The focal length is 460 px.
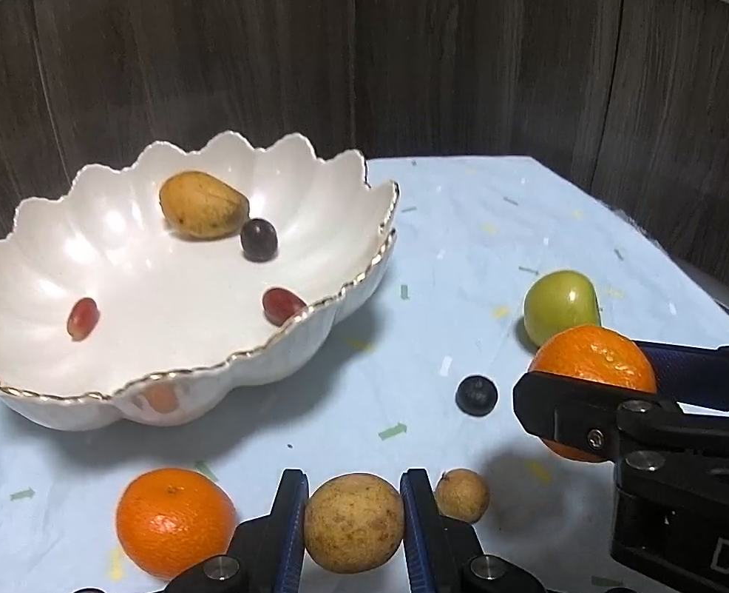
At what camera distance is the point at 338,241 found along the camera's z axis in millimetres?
298

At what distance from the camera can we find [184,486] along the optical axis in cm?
14.6

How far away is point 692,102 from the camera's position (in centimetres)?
35.0

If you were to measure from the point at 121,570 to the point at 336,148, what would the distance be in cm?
65.9

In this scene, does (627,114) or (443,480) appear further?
(627,114)

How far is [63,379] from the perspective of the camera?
0.696 feet

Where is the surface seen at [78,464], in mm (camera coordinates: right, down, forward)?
(-142, 78, 181)

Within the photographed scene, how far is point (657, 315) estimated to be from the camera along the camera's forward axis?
0.277 metres

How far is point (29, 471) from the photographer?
173mm

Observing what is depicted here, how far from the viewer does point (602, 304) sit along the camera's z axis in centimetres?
28.5

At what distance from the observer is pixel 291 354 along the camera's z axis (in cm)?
18.3

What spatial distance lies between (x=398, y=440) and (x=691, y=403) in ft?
0.428

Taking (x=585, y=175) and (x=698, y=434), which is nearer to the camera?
(x=698, y=434)

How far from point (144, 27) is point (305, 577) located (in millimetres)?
524

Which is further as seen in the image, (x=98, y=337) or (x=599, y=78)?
(x=599, y=78)

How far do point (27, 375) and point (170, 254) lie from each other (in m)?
0.148

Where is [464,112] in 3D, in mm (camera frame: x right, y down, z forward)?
(132, -248, 562)

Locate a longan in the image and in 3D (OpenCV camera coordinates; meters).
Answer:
(353, 523), at (-0.002, 0.051, 0.094)
